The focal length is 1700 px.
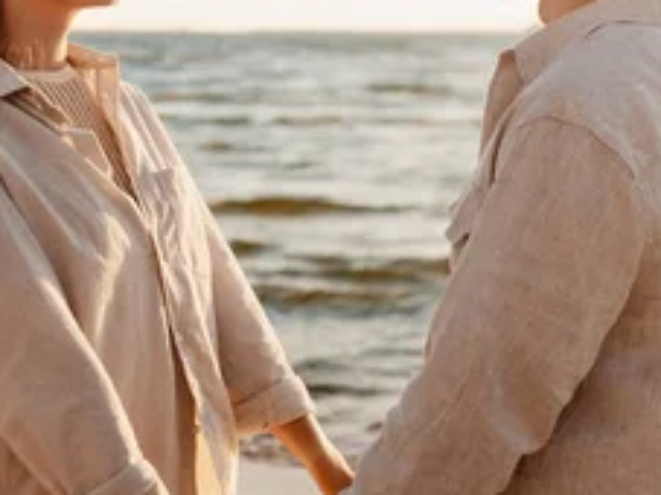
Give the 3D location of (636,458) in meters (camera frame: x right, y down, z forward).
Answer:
(0.36, 0.25, 2.03)

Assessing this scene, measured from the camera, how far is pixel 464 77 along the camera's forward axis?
68.0m

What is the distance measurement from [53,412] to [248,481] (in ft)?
19.6

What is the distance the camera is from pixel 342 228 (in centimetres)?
2008

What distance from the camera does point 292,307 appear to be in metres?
14.7

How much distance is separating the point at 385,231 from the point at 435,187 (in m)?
5.60

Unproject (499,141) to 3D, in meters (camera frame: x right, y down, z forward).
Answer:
(0.21, -0.13, 2.09)

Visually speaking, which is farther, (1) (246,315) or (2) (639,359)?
(1) (246,315)

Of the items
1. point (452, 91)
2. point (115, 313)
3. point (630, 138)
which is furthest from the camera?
point (452, 91)

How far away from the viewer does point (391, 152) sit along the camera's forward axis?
31744mm

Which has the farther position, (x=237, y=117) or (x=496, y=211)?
(x=237, y=117)

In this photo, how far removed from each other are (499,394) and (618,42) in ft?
1.48

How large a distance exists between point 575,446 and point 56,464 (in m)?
0.81

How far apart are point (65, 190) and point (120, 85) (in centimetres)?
33

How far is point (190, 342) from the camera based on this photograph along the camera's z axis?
9.03 ft

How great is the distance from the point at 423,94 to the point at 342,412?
139 feet

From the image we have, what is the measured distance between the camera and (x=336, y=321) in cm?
1412

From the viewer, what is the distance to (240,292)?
10.0ft

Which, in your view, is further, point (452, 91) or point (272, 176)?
point (452, 91)

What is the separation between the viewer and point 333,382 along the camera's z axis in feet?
37.8

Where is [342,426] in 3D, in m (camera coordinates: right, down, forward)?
(0.07, 1.08, 10.25)

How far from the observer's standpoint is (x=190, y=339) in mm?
2755

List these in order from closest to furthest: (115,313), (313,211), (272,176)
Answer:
(115,313), (313,211), (272,176)
